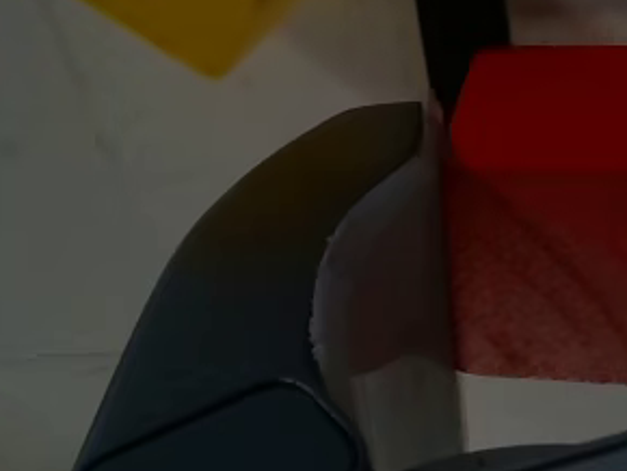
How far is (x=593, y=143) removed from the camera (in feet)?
0.357

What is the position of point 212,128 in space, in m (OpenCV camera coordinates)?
(-0.022, -0.024, 0.194)

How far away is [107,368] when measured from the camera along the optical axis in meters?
0.240

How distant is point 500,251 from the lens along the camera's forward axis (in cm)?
11.2

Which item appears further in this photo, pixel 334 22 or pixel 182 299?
pixel 334 22

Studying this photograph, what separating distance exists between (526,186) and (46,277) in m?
0.155

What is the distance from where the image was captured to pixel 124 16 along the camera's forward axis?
5.52 inches

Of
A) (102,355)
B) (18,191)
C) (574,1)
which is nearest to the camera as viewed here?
(574,1)

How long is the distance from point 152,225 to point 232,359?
136 millimetres

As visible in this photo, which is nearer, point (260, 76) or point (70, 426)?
point (260, 76)

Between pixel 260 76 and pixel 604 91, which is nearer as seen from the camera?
pixel 604 91

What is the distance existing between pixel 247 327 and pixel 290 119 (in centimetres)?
11.1

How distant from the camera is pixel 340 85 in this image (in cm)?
18.0

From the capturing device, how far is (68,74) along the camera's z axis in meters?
0.196

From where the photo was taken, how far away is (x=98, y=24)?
18.8 cm

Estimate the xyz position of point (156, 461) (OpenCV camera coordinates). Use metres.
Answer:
(-0.013, 0.018, 0.073)

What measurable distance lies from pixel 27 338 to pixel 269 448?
18.5cm

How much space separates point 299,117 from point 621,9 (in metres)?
0.072

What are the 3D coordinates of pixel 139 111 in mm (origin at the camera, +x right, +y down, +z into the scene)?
(-38, -28, 196)

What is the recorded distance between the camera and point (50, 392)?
25.0cm

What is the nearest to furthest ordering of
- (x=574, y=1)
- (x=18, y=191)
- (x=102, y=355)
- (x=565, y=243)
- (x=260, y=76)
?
(x=565, y=243) → (x=574, y=1) → (x=260, y=76) → (x=18, y=191) → (x=102, y=355)

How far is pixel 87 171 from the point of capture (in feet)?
0.684
